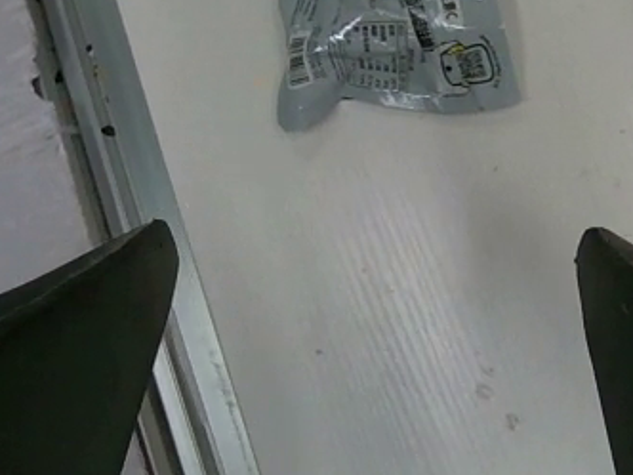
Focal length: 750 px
[request] please estimate depth for the metal rail near (x=102, y=113)
In metres, please.
[reply] 0.35
[request] Estimate depth: the silver packet near (x=397, y=37). In metres, please.
[reply] 0.28
[request] For this image, is the surface at (x=418, y=430) less than 0.6 m away from the camera?
[reply] yes
[request] Guess how far the surface at (x=384, y=176) is from the lens. In metres, please.
[reply] 0.30
[request] Could you estimate how far the surface at (x=256, y=58) is from the camera (metres)?
[reply] 0.32
[request] Depth check: which is nearer the camera, the surface at (x=485, y=126) or the surface at (x=168, y=121)?
[reply] surface at (x=485, y=126)
[request] What depth would a depth sensor at the camera report for the surface at (x=317, y=458) (metres)?
[reply] 0.31
